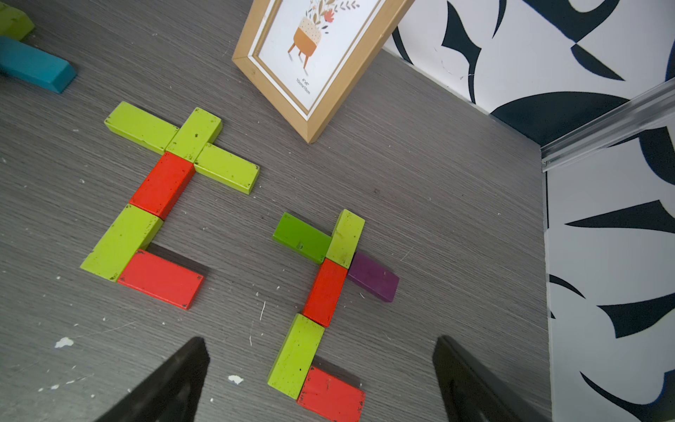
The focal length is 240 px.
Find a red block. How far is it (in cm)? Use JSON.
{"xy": [167, 282], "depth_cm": 20.6}
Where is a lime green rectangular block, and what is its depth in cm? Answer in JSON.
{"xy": [289, 371], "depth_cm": 21.2}
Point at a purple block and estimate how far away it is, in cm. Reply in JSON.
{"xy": [369, 274], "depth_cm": 26.1}
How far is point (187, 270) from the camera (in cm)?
21.2
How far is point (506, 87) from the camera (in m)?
0.416
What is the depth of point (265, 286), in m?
0.239
